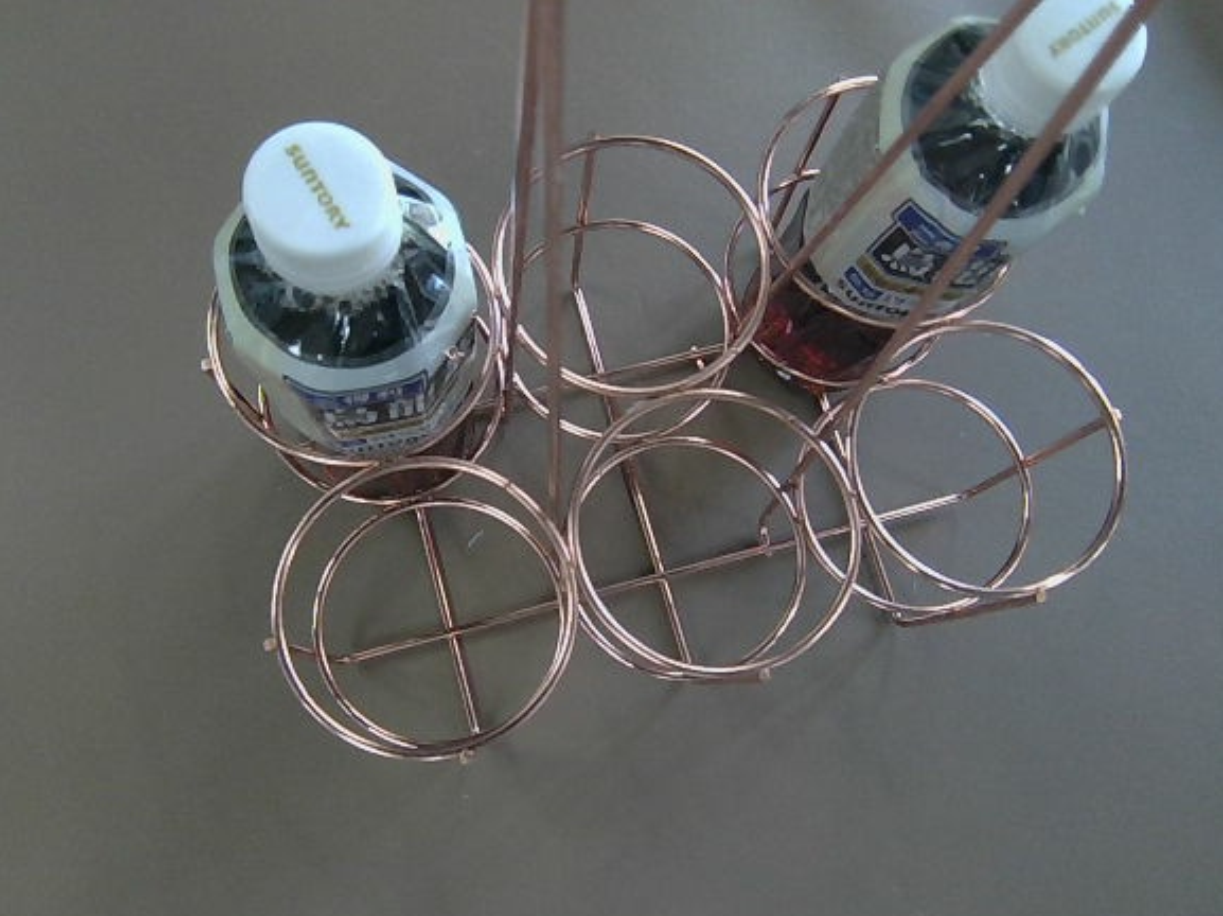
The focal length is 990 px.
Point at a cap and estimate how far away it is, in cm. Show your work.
Location: (318, 189)
Edge pixels: (254, 237), (391, 178)
Size in the image = sqrt((391 - 254)^2 + (237 - 178)^2) = 149 px
Real size ≈ 2.9 cm
Distance from the camera = focal length * real size / size in the image = 990 * 2.9 / 149 = 19.3 cm
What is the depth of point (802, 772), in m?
0.39
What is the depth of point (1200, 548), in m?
0.42
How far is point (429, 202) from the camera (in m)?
0.23
